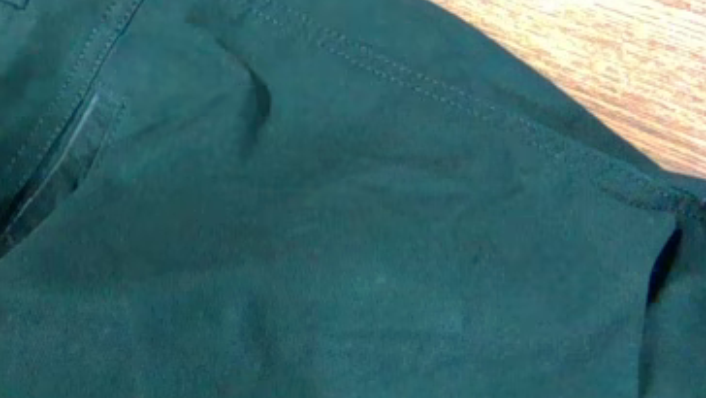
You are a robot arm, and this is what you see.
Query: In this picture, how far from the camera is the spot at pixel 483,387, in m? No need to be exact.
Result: Close to 0.24 m.
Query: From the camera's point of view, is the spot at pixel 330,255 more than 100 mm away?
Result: Yes
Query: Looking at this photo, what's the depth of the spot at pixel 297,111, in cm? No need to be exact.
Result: Depth: 26 cm.
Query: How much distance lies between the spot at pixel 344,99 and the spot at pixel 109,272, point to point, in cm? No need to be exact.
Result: I'd say 12 cm.
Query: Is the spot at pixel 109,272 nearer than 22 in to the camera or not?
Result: Yes
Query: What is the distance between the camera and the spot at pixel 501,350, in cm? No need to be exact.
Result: The camera is 24 cm from the spot at pixel 501,350.
